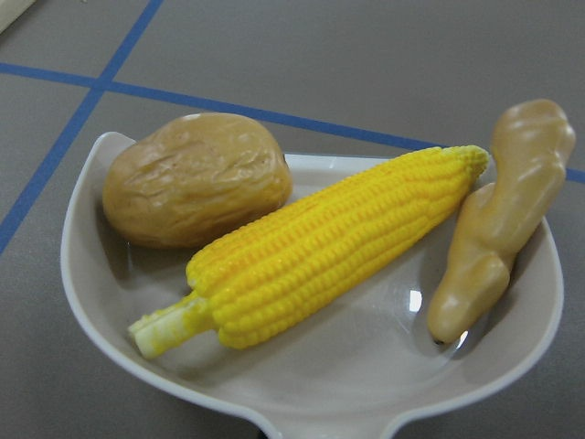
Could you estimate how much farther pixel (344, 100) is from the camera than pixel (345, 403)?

around 115 millimeters

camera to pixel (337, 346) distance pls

around 206 millimeters

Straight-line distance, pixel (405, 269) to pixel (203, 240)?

around 107 millimeters

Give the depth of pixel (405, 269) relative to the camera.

around 228 millimeters

